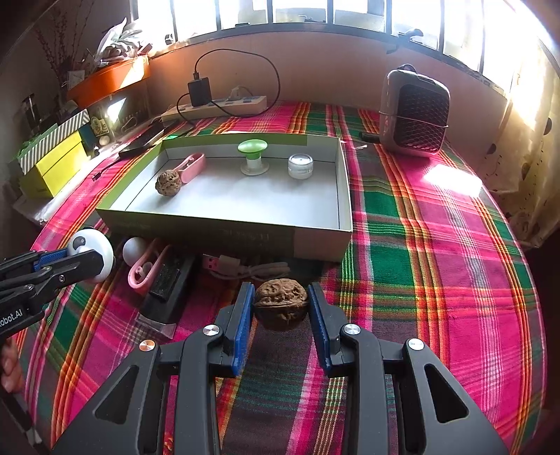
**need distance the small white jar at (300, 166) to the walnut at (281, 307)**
It comes to 16cm.

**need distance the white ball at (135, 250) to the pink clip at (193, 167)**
It comes to 13cm.

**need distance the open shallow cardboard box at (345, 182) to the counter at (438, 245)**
It comes to 11cm.

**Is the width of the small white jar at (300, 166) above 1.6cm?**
yep

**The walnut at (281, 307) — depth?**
Roughly 10cm.

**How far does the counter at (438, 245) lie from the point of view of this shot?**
16cm or so.

